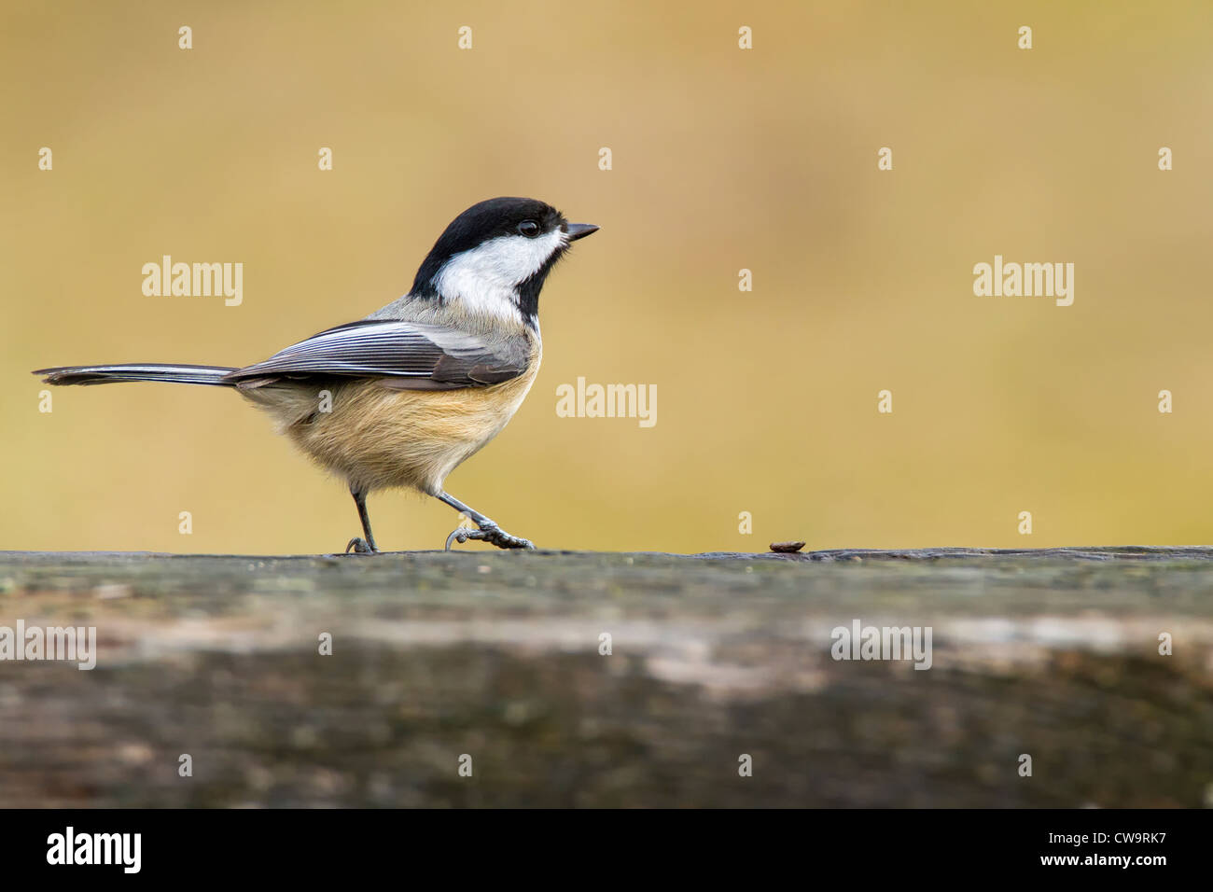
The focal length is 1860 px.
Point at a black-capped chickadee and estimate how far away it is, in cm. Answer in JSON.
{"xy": [408, 363], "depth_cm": 41.4}
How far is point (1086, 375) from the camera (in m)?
0.580
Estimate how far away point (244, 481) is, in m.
0.551
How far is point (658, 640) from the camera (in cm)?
22.0
